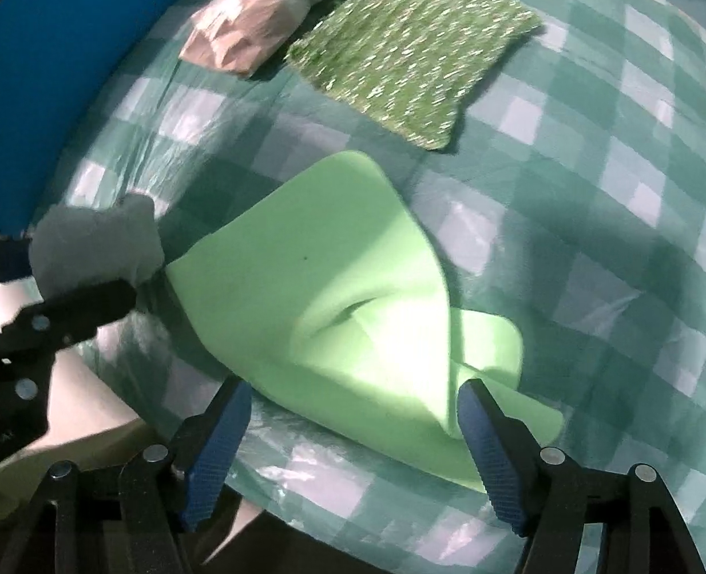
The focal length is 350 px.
Query: What is the depth value of the point at (x=435, y=170)? Round it.
Result: 5 in.
Query: Tell me the distance from the viewpoint to the point at (x=571, y=184). Round it.
Result: 5 in.
Query: The point at (x=484, y=550) to the point at (x=213, y=109), how far? Round it.
Result: 9 in.
Query: Which has the lower depth value, the point at (x=129, y=187) or the point at (x=348, y=215)?
Result: The point at (x=348, y=215).
Query: I want to know how far the point at (x=484, y=550) is from the camera. Round it.
Result: 5 in.
